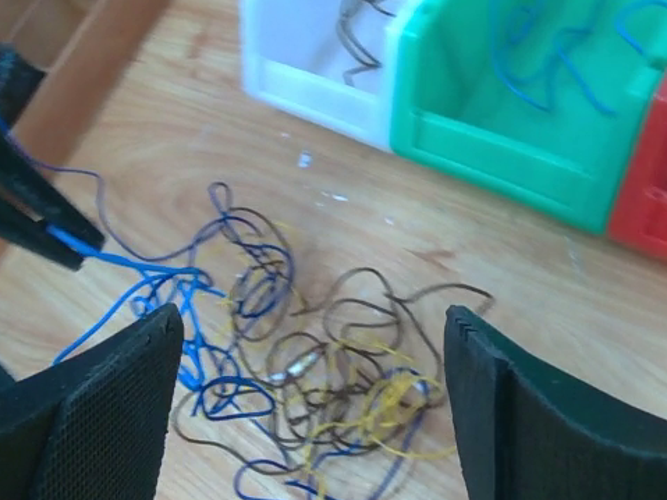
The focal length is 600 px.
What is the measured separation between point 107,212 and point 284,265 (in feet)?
0.536

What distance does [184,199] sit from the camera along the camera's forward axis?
420 mm

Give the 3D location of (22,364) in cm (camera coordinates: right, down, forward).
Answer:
(-21.6, 8.0, 41.8)

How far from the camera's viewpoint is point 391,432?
0.987 ft

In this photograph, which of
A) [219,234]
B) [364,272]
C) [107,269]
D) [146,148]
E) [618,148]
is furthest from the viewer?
[146,148]

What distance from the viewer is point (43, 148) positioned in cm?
47.0

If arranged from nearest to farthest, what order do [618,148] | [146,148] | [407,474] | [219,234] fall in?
[618,148]
[407,474]
[219,234]
[146,148]

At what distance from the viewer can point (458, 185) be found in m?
0.341

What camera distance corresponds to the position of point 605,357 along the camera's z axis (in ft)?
0.904

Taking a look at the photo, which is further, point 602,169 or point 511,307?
point 511,307

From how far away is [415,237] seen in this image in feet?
1.109

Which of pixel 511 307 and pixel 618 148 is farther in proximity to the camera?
pixel 511 307

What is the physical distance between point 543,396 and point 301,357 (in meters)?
0.257

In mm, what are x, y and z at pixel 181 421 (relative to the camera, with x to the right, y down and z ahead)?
(-88, 100, 351)

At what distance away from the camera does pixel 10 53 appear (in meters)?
0.449

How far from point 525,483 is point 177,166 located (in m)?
0.390

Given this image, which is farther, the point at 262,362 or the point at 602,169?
the point at 262,362

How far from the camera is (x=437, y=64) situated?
0.314m

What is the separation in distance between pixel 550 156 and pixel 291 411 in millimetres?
186

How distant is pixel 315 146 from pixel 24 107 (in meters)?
0.236

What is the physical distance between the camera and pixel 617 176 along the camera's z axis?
0.834ft

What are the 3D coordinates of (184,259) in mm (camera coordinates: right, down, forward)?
(-98, 6, 398)

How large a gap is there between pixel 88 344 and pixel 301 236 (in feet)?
0.535
